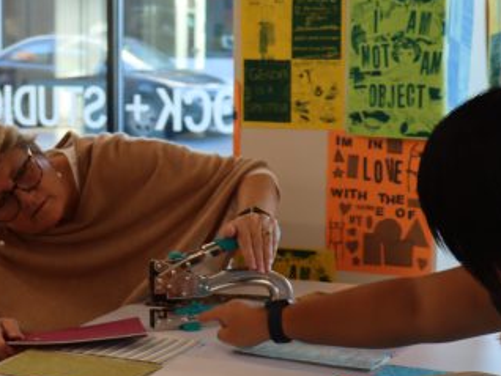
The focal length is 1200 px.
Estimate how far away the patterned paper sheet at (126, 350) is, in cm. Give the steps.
Endpoints: (65, 348), (194, 347)
Physical size ≈ 23.3 cm
Size in the image = √((194 - 65)² + (348 - 347)²) = 129 px
Depth = focal length · physical size / size in the image = 1200 · 23.3 / 129 = 216.7 cm
